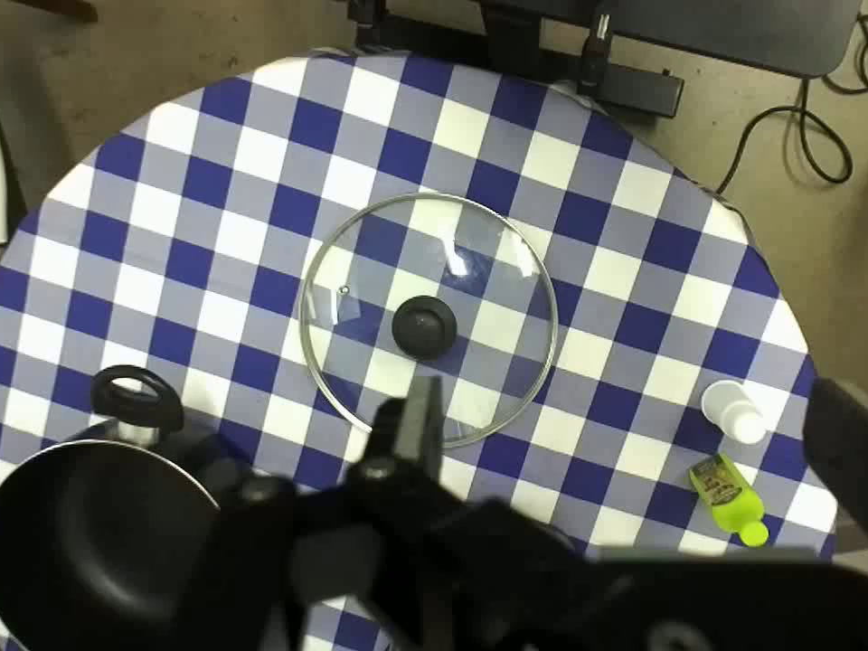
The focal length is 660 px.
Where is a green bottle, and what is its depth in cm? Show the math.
Position in the image: (722, 486)
Opposite edges: (712, 515), (751, 489)
Size in pixels = sqrt((751 - 712)**2 + (515 - 489)**2) = 47 px
True size ~ 4.0 cm
Depth = focal length * true size / size in pixels = 660 * 4.0 / 47 = 56.2 cm
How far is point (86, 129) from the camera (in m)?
1.373
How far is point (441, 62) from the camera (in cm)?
60.5
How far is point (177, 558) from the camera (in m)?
0.716
